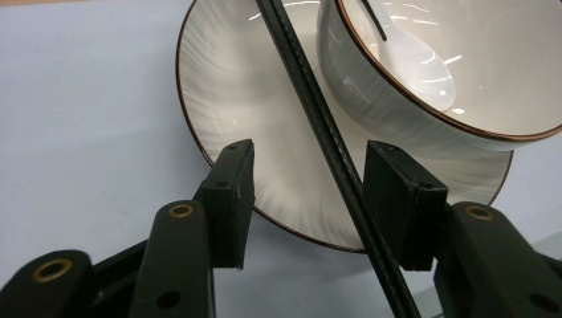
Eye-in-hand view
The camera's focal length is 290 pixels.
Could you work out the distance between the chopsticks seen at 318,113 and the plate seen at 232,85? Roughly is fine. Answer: 7 centimeters
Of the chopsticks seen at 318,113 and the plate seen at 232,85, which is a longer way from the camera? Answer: the plate
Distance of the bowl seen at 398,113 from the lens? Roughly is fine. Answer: 11 centimeters
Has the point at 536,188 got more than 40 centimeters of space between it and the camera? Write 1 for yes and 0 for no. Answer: 0
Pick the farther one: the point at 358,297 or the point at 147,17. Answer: the point at 147,17
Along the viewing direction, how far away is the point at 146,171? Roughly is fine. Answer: 15 centimeters
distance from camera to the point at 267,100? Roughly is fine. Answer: 16 centimeters
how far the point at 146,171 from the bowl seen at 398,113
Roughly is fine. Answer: 12 centimeters
